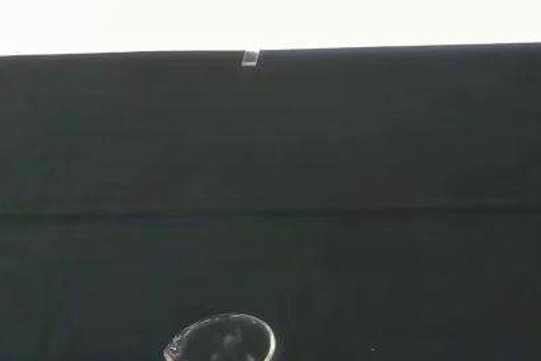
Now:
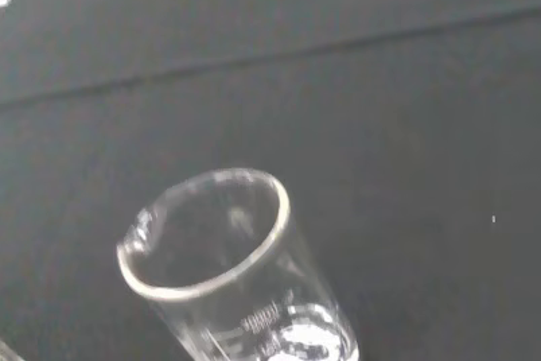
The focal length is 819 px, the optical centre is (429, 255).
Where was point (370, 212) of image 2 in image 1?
[289, 337]
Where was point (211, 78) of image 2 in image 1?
[161, 222]
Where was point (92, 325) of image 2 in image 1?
out of view
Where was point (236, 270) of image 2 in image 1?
out of view
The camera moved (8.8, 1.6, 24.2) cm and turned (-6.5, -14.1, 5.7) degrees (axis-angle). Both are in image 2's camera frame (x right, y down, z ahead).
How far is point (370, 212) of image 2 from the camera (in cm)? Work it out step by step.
Same point in image 1: (289, 337)
Lens distortion: small
Corrected for the turn = (289, 337) rotated by (6.5, 14.1, -5.7) degrees = (496, 246)
Disparity in x = 496 - 370 = 126 px
Pixels from centre = 496 - 429 = 67 px
Depth = (focal length × move right - pixels from centre × move ahead) / disparity = (819 × 8.8 - 67 × 24.2) / 126 = (7207.2 - 1621.4) / 126 = 5585.8 / 126 = 44.3 cm
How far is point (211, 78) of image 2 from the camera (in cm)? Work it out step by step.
Same point in image 1: (161, 222)
Lens distortion: small
Corrected for the turn = (161, 222) rotated by (6.5, 14.1, -5.7) degrees = (364, 148)
Disparity in x = 364 - 211 = 153 px
Pixels from centre = 364 - 429 = -65 px
Depth = (focal length × move right - pixels from centre × move ahead) / disparity = (819 × 8.8 - (-65) × 24.2) / 153 = (7207.2 - (-1573)) / 153 = 8780.2 / 153 = 57.4 cm
